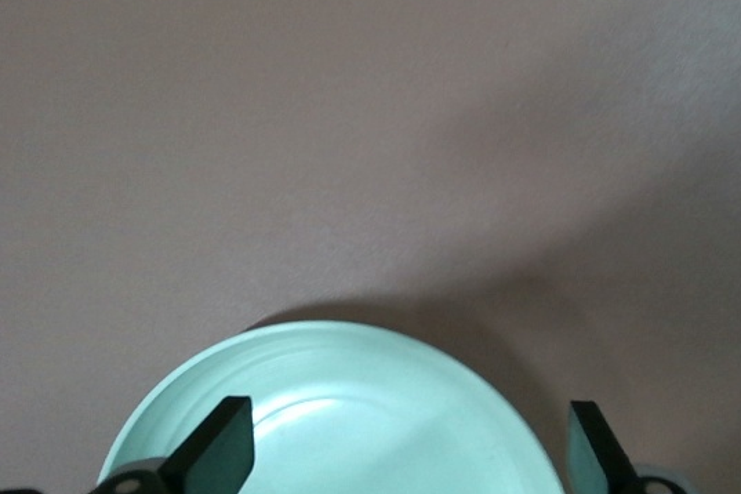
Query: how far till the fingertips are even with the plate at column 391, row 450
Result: 6.0 centimetres
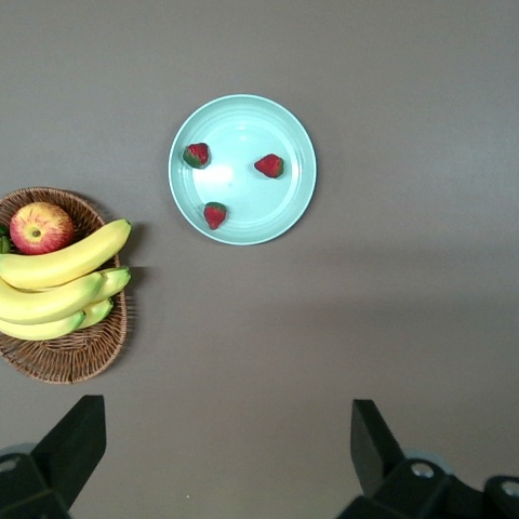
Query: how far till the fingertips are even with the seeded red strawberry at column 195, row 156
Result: 40.3 centimetres
